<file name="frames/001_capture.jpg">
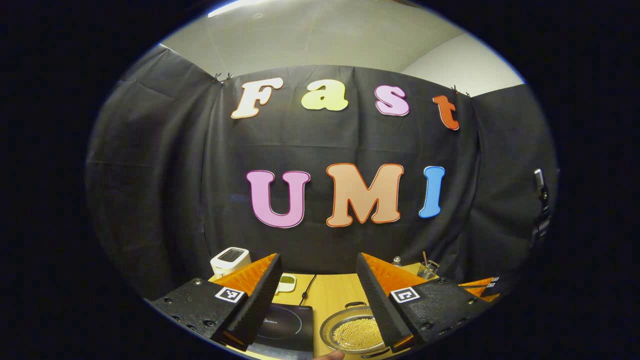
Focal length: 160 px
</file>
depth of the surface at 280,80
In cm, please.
In this image, the depth of the surface at 280,80 is roughly 68.1 cm.

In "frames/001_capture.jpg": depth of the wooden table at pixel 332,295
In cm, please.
The image puts the wooden table at pixel 332,295 at a depth of 51.6 cm.

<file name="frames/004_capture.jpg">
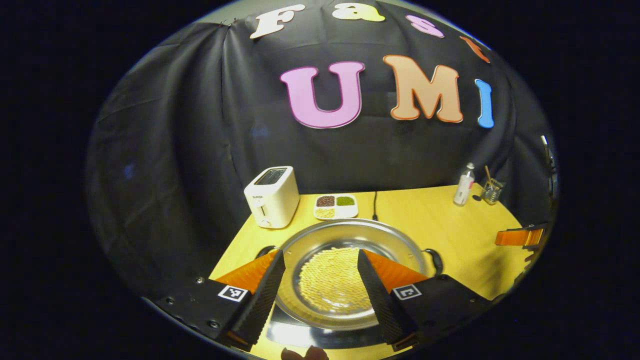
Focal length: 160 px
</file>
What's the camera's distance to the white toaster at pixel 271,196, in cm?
The range from the camera to the white toaster at pixel 271,196 is 42.1 cm.

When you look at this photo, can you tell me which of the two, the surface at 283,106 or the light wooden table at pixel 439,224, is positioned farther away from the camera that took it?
Comparing the light wooden table at pixel 439,224 and the surface at 283,106, the more distant object is the surface at 283,106.

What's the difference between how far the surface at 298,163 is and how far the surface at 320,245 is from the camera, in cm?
The depth gap between the surface at 320,245 and the farther surface at 298,163 is 32.3 cm.

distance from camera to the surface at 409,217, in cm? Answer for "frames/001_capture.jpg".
The surface at 409,217 has a depth from the camera of 66.1 cm.

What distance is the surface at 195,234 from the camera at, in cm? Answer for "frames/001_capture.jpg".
Relative to the camera, the surface at 195,234 sits at a depth of 63.8 cm.

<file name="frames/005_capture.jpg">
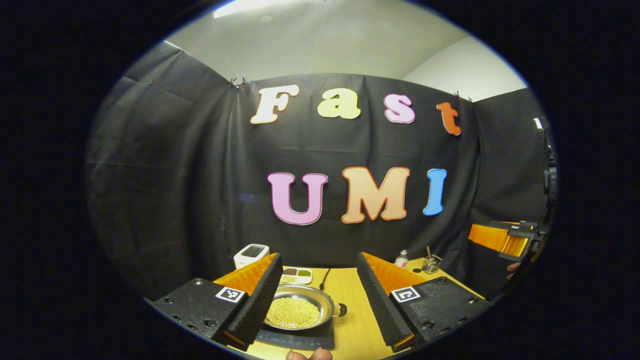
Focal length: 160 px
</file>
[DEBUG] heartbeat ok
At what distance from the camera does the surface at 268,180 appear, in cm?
The camera's distance to the surface at 268,180 comes out to 78.2 cm.

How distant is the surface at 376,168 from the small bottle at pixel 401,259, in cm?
Measured point to point, the small bottle at pixel 401,259 and the surface at 376,168 are 50.7 cm apart.

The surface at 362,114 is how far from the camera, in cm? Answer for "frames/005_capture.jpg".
In camera coordinates, the surface at 362,114 has a depth of 73.8 cm.

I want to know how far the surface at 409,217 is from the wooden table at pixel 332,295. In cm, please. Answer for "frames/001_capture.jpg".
The direct distance between the surface at 409,217 and the wooden table at pixel 332,295 works out to 52.9 cm.

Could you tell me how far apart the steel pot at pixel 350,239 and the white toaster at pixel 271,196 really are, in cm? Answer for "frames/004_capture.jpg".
The steel pot at pixel 350,239 and the white toaster at pixel 271,196 are 24.1 cm apart.

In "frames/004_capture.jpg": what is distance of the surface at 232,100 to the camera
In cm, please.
The camera depth at the surface at 232,100 is 52.1 cm.

